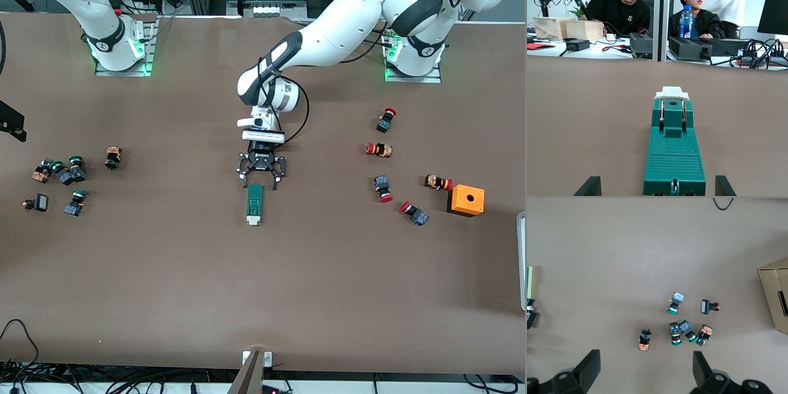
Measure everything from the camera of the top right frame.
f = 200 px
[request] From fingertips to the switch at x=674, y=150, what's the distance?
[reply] Around 3.2 centimeters, I'd say.
